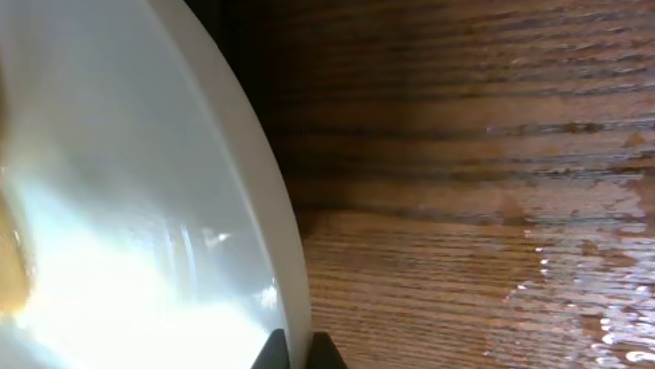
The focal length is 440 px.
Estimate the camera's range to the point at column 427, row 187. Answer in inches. Depth: 4.1 in.
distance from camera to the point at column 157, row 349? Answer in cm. It's 13.8 cm away.
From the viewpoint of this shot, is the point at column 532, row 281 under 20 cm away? Yes.
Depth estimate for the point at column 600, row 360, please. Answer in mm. About 103 mm.
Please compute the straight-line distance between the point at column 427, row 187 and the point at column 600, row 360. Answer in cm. Looks like 5.6 cm.
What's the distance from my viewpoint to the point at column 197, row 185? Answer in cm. About 11.0 cm.
